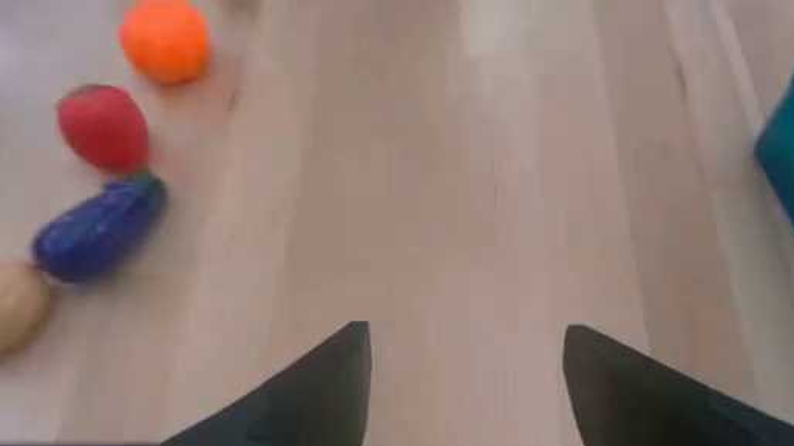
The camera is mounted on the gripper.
If you index the photo as a matrix with rows counted from the top, does the orange at pixel [164, 30] sit in a later row than the purple eggplant?
=> no
Were the photo printed and hung upside down on a wall, which of the purple eggplant or the orange at pixel [164, 30] would be seen nearer the floor?
=> the orange
To slide the red toy fruit at pixel [99, 114] away from the centre of the photo, which side of it should you push on, left or right?
=> right
If this photo were printed and then turned round through a full circle, which side would the red toy fruit at pixel [99, 114] be on, left or right?
=> left
Is it false that the purple eggplant sits left of the photo's centre?
=> no
